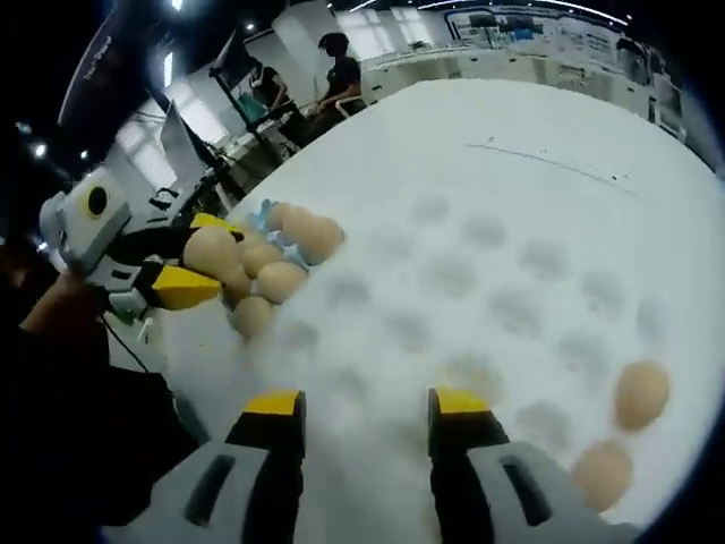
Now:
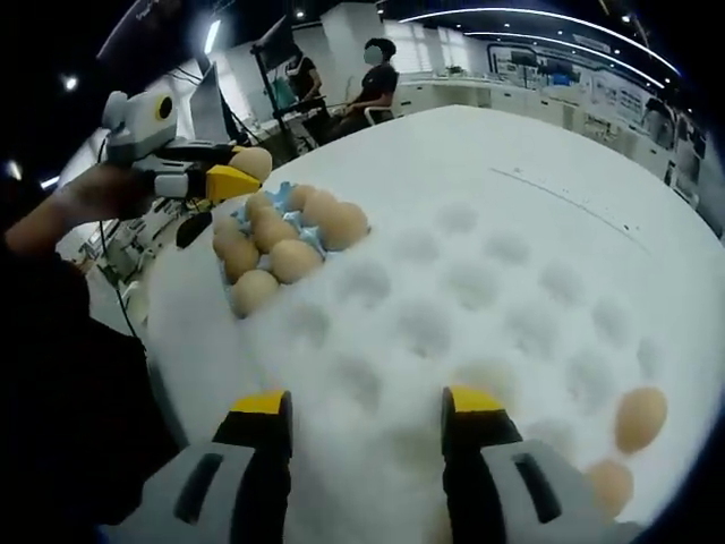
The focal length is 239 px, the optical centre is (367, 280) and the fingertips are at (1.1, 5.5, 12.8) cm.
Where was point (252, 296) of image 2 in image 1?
[250, 320]
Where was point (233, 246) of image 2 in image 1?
[226, 276]
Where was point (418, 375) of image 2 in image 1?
[405, 373]
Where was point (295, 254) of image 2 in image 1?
[278, 277]
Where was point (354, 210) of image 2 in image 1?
[326, 222]
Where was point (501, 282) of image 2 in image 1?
[480, 267]
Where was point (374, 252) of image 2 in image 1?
[352, 258]
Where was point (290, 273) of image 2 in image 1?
[278, 294]
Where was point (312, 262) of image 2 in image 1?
[297, 279]
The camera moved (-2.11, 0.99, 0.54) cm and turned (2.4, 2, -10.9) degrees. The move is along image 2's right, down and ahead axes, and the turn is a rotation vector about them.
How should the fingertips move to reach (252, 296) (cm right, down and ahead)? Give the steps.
Same point in image 1: (250, 320)
Lens distortion: too large to triangulate
Depth by eye ≈ 16.8 cm
Right of the camera ≈ -8.8 cm
Down from the camera ≈ 1.2 cm
Offset = (right, down, depth) - fingertips = (-8.8, 1.2, 16.8) - (1.1, 5.5, 12.8) = (-9.9, -4.3, 4.0) cm
Would closing now pinch that exact spot? no
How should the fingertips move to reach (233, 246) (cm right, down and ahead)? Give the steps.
Same point in image 1: (226, 276)
Lens distortion: too large to triangulate
Depth by eye ≈ 20.7 cm
Right of the camera ≈ -13.1 cm
Down from the camera ≈ -3.3 cm
Offset = (right, down, depth) - fingertips = (-13.1, -3.3, 20.7) - (1.1, 5.5, 12.8) = (-14.2, -8.8, 7.9) cm
Would closing now pinch that exact spot? no
